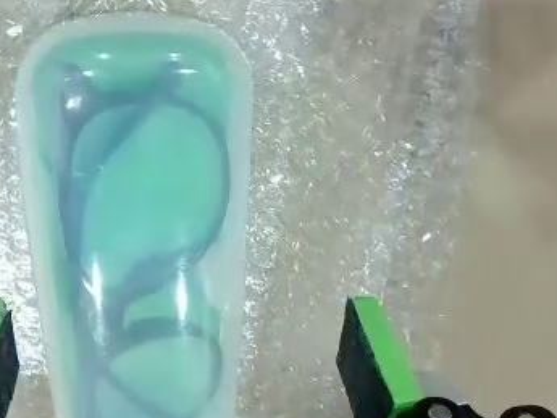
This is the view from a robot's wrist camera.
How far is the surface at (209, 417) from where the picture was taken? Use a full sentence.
The surface at (209, 417) has a depth from the camera of 7.8 inches.
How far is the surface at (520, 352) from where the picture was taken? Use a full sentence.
The surface at (520, 352) has a depth from the camera of 6.3 inches.
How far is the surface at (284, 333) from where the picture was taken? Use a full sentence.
The surface at (284, 333) has a depth from the camera of 8.2 inches.
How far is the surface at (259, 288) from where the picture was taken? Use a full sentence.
The surface at (259, 288) has a depth from the camera of 7.8 inches.
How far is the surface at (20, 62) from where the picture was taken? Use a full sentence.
The surface at (20, 62) has a depth from the camera of 5.8 inches.
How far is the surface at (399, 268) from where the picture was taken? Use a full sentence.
The surface at (399, 268) has a depth from the camera of 7.8 inches.
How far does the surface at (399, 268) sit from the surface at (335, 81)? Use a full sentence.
The distance of the surface at (335, 81) from the surface at (399, 268) is about 2.7 inches.
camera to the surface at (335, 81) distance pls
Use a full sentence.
The range from the camera to the surface at (335, 81) is 6.8 inches.
